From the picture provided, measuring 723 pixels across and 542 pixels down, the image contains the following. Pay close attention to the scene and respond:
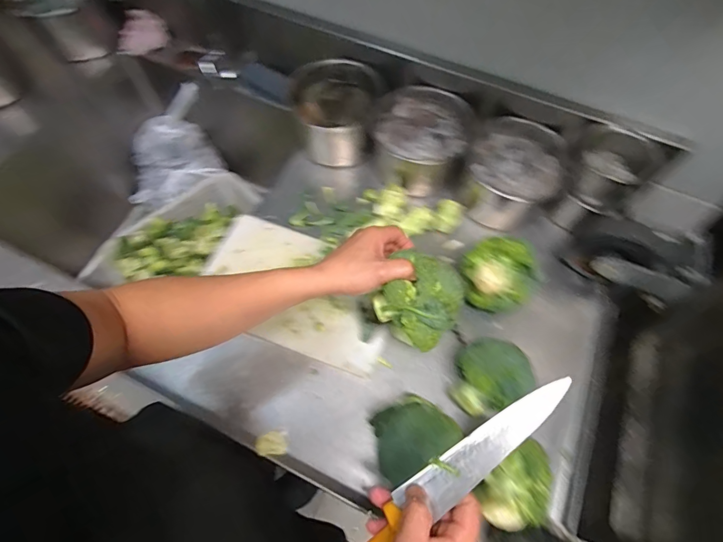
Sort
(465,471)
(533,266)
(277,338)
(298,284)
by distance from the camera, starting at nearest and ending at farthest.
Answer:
1. (465,471)
2. (298,284)
3. (533,266)
4. (277,338)

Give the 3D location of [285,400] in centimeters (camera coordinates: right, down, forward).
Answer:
(-11.7, 19.9, 58.3)

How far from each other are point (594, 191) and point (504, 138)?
17.5 cm

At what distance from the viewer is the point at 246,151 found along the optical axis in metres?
1.10

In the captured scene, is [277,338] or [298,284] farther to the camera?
[277,338]

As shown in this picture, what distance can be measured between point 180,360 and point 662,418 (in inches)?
28.87

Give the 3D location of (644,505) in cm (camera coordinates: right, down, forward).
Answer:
(39.5, 32.8, 53.0)

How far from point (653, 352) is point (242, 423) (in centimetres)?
68.1

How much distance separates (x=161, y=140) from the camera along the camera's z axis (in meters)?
1.01

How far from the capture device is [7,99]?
797 millimetres

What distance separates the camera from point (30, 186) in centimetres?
76.3

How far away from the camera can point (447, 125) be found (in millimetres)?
701

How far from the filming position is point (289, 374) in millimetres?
595

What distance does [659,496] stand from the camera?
508 millimetres

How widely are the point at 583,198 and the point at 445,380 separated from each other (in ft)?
1.27

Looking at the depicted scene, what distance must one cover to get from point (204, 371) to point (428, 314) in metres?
0.36

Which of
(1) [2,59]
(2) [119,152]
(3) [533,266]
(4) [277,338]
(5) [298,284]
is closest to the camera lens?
(5) [298,284]

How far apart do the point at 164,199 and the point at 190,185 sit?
8.8 centimetres

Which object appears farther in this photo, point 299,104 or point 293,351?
point 299,104

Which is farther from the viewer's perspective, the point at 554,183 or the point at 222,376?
the point at 554,183

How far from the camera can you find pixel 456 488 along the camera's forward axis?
1.137ft

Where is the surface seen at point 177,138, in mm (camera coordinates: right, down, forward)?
(-492, -355, 1017)

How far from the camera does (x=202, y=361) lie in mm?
576
